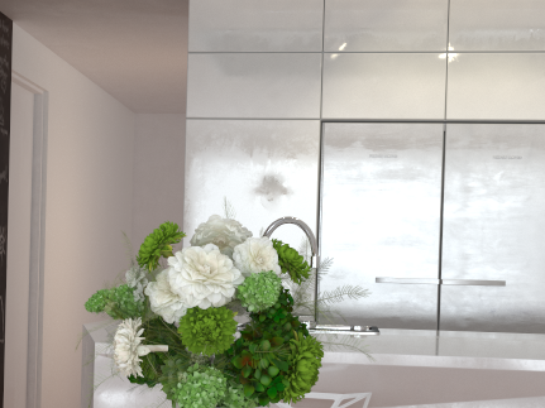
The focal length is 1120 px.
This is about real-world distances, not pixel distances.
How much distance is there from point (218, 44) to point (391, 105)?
0.86 m

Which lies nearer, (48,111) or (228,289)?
(228,289)

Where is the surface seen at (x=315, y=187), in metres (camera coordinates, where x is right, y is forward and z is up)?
(0.20, 5.28, 0.07)

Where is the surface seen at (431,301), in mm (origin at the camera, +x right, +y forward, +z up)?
(730, 5215, -450)

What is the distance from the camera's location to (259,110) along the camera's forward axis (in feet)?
17.4

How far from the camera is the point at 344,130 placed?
5295 millimetres

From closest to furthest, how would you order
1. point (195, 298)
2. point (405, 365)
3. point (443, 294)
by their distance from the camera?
point (195, 298) < point (405, 365) < point (443, 294)

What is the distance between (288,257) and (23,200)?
219 inches

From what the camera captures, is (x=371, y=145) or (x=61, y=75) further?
(x=61, y=75)

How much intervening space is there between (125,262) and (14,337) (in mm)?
2982

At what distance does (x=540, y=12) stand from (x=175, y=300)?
160 inches

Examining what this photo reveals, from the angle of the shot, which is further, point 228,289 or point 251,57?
point 251,57

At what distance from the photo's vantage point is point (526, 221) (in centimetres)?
521

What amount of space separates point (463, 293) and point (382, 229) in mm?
471

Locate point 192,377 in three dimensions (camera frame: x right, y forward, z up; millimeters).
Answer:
(-110, 1544, -241)

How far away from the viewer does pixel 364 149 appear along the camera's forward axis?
528 cm

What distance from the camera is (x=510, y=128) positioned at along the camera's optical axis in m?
5.24

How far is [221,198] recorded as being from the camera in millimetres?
5304

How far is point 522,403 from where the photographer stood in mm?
3327

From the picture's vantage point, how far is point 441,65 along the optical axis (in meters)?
5.27

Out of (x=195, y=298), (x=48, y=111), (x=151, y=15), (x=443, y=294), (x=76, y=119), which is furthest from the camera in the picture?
(x=76, y=119)

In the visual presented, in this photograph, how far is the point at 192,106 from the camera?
534 cm

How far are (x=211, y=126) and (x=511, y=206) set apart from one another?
1.42m
